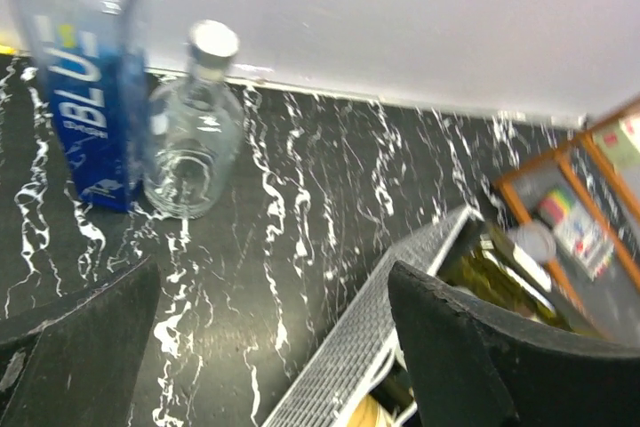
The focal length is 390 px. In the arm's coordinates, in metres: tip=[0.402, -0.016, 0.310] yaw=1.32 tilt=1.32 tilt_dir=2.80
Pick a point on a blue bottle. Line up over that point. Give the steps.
Blue bottle: pixel (84, 33)
Spot straight below the gripper: (184, 344)
Offset right in the image ≈ -0.099 m
Offset up in the image ≈ 0.140 m
Image right, in the arm's axes = (cos(yaw), sin(yaw)) = (cos(1.32), sin(1.32)) = (0.248, 0.969)
Image up, in the arm's axes = (-sin(yaw), cos(yaw)) = (-0.969, 0.248)
Move = offset right × image right + offset up × image up = -0.099 × (0.248, 0.969) + 0.140 × (-0.969, 0.248) = (-0.160, -0.061) m
New position = tip + move = (0.402, -0.016) + (-0.160, -0.061) = (0.242, -0.077) m
Length of the move = √((-0.160)² + (-0.061)²) = 0.171 m
Lined up to begin with (within 0.02 m)? 0.171 ≥ 0.02, so no
